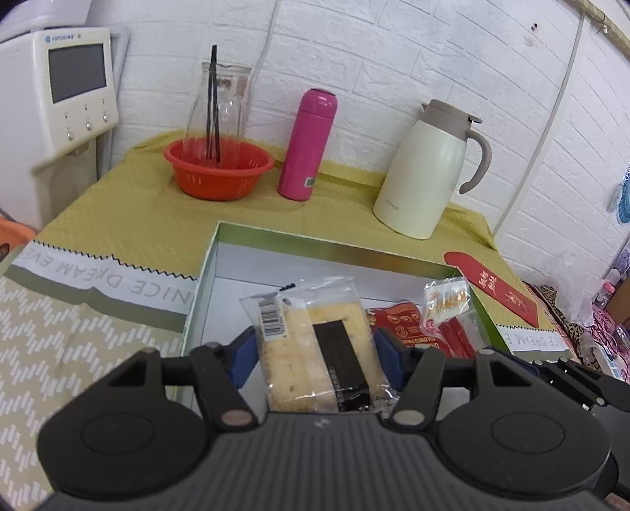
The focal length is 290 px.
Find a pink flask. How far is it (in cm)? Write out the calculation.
Location: (307, 144)
Edges: (289, 139), (324, 150)
Apparent size = √((324 - 289)² + (150 - 139)²) = 37 px
True size ≈ 6.2 cm
Depth = focal length · true size / apparent size = 290 · 6.2 / 37 = 48.6 cm
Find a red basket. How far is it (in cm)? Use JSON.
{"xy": [219, 173], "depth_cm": 37.5}
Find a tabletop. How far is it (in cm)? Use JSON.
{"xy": [138, 212], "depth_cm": 34.2}
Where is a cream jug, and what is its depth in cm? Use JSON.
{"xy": [429, 169], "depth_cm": 47.7}
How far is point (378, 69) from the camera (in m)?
0.47
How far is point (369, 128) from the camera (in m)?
0.54
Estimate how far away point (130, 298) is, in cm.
23.7
